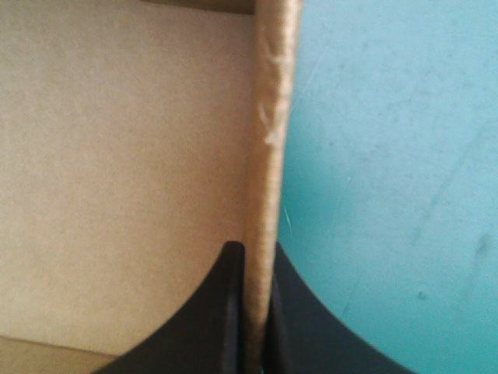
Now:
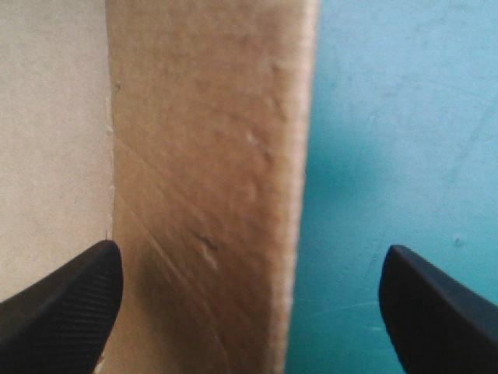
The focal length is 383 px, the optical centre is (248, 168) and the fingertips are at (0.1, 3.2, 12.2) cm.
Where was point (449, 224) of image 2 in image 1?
[413, 278]
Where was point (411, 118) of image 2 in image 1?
[382, 181]
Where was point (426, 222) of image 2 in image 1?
[393, 275]
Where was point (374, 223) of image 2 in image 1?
[349, 273]
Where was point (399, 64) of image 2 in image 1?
[373, 135]
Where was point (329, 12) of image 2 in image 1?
[317, 87]
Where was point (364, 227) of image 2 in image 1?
[340, 277]
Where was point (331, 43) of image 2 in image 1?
[318, 113]
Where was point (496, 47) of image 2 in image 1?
[452, 126]
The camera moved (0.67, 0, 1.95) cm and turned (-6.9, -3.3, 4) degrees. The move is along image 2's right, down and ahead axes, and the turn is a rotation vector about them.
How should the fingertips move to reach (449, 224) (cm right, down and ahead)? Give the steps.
Same point in image 1: (413, 278)
Lens distortion: small
With the camera's turn undone = (413, 278) rotated by (6.9, 3.3, -4) degrees = (441, 219)
Parallax in x = 441 - 449 = -8 px, too small to triangulate
Estimated depth ≈ 16.8 cm
Right of the camera = (x - centre x) * depth / focal length = (449 - 248) * 16.8 / 383 = 8.8 cm
Down from the camera = (y - centre y) * depth / focal length = (224 - 168) * 16.8 / 383 = 2.5 cm
From the fingertips = (right, down, depth) - fingertips = (8.8, 2.5, 16.8) - (0.1, 3.2, 12.2) = (8.7, -0.7, 4.6) cm
Is that point where the fingertips would close? no
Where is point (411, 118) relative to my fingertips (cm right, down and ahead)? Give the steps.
Same point in image 1: (382, 181)
Lens distortion: small
With the camera's turn undone = (382, 181) rotated by (6.9, 3.3, -4) degrees = (407, 124)
Parallax in y = 124 - 118 = 6 px, too small to triangulate
Estimated depth ≈ 15.9 cm
Right of the camera = (x - centre x) * depth / focal length = (411 - 248) * 15.9 / 383 = 6.8 cm
Down from the camera = (y - centre y) * depth / focal length = (118 - 168) * 15.9 / 383 = -2.1 cm
From the fingertips = (right, down, depth) - fingertips = (6.8, -2.1, 15.9) - (0.1, 3.2, 12.2) = (6.7, -5.3, 3.7) cm
Is that point where the fingertips would close? no
